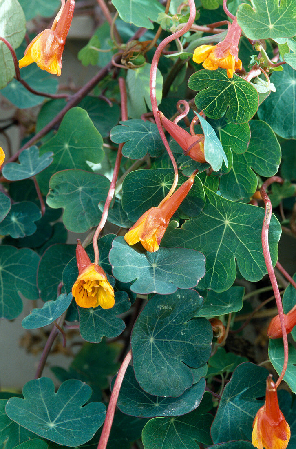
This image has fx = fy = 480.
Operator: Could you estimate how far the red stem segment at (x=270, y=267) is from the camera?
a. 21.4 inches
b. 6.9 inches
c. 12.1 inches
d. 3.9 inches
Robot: b. 6.9 inches
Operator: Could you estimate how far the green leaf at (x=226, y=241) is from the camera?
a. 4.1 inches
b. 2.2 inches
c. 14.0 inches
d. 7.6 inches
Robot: d. 7.6 inches
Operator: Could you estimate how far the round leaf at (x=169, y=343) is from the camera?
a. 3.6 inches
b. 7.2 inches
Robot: b. 7.2 inches
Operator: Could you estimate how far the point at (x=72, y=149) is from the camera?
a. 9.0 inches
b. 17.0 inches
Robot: a. 9.0 inches
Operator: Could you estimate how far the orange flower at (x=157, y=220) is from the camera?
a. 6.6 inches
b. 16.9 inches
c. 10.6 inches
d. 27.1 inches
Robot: a. 6.6 inches
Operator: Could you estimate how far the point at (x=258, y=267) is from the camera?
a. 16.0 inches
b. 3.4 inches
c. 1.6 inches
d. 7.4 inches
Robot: d. 7.4 inches
